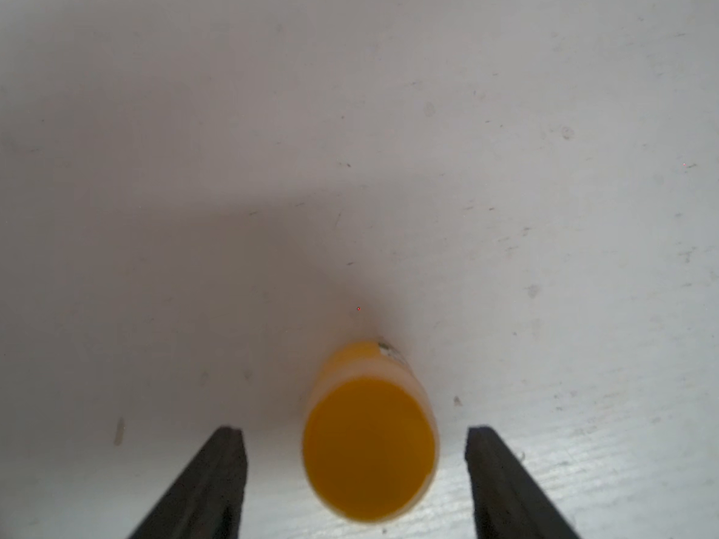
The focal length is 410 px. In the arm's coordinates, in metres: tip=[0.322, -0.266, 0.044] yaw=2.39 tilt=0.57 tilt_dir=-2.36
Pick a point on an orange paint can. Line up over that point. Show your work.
Orange paint can: at (368, 456)
Where the gripper would land: (358, 443)
Gap right in the image ~ 0.003 m
Gap up in the image ~ -0.003 m
Image right, in the arm's axes = (cos(yaw), sin(yaw)) = (cos(2.39), sin(2.39)) = (-0.731, 0.683)
Image up, in the arm's axes = (-sin(yaw), cos(yaw)) = (-0.683, -0.731)
Move = gap right * image right + gap up * image up = 0.003 * (-0.731, 0.683) + (-0.003) * (-0.683, -0.731) = (0.000, 0.004) m
New position = tip + move = (0.322, -0.266) + (0.000, 0.004) = (0.322, -0.262) m
Length of the move = sqrt(0.000**2 + 0.004**2) = 0.004 m
Lined up to begin with (within 0.02 m)? 0.004 < 0.02, so yes
